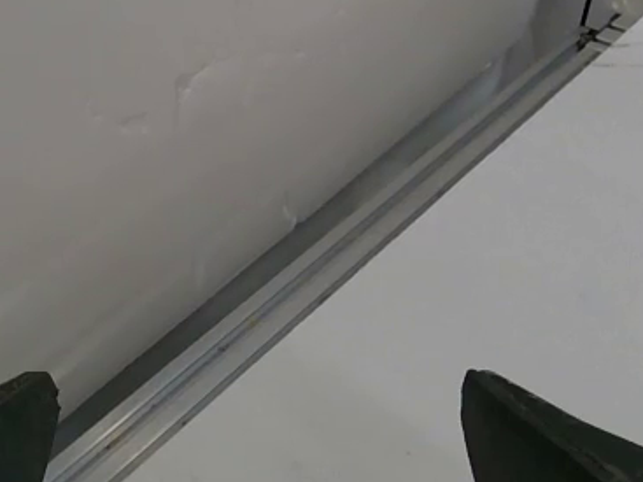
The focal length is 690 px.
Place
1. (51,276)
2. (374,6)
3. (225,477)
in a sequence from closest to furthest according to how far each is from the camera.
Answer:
(225,477)
(51,276)
(374,6)

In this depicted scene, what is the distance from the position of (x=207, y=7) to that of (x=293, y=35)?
74mm

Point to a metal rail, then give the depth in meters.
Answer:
(293, 293), 0.387 meters

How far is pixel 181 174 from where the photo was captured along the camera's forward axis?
372mm

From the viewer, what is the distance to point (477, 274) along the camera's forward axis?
0.383m

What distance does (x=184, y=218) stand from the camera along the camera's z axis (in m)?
0.391

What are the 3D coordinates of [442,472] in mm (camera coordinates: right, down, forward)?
(53, 101, 295)

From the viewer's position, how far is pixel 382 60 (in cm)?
49.1

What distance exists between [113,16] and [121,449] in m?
0.191

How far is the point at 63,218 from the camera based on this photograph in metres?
0.318

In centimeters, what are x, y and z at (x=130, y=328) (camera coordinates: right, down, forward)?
(-11.2, 5.1, 39.3)

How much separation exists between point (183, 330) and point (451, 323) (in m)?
0.167

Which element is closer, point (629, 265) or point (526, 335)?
point (526, 335)

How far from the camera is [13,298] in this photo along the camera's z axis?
31.3cm

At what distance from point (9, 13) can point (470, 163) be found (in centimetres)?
30.1

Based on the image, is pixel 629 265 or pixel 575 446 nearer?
pixel 575 446

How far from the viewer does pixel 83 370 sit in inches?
14.78

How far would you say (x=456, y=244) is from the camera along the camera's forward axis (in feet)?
1.311
